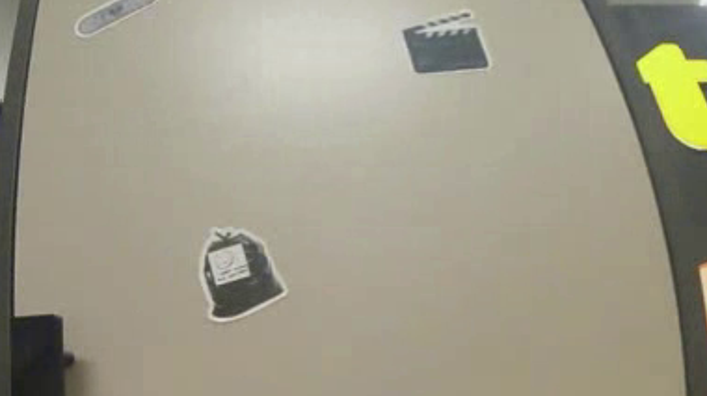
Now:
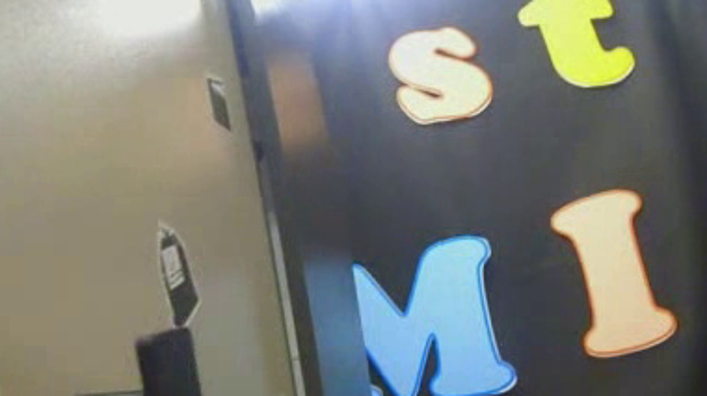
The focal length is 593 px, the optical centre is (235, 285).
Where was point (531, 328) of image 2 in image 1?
hidden
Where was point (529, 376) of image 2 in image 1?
out of view
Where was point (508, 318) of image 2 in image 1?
hidden
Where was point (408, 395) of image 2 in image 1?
out of view
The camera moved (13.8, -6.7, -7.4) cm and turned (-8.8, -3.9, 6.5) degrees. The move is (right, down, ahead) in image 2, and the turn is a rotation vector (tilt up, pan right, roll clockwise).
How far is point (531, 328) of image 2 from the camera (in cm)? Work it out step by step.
Same point in image 1: hidden, so can't triangulate
Depth by eye ≈ 87.9 cm
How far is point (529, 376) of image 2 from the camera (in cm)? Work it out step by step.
Same point in image 1: out of view, so can't triangulate
Depth by eye ≈ 87.0 cm
